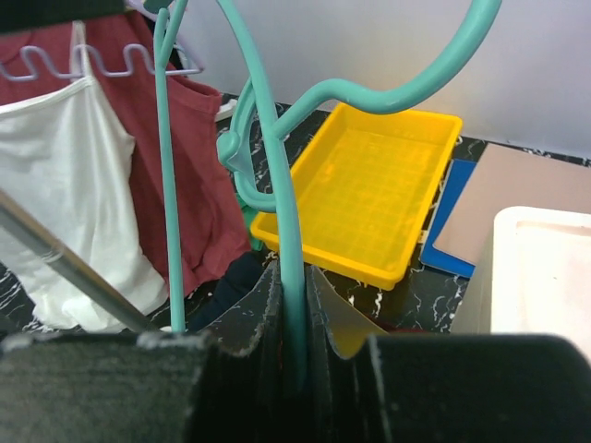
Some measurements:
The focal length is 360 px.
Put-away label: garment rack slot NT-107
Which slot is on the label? NT-107
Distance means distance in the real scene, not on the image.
The spot at pixel [256, 331] and the spot at pixel [303, 223]: distance? 56.2 centimeters
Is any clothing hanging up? Yes, on a hanger.
How far does the yellow bin located at [369, 185] sit from the spot at pixel [190, 268]? 35.0 centimeters
what is distance of the yellow bin located at [369, 185] to the camera 67.3 centimeters
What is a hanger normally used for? Hanging up clothes.
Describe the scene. White and dark red clothes hang on the left, with teal and pale purple hangers in view. Behind them, a yellow bin, flat blue and beige items and a white container rest on a dark speckled surface against a pale wall. Dark gripper parts fill the bottom of the view.
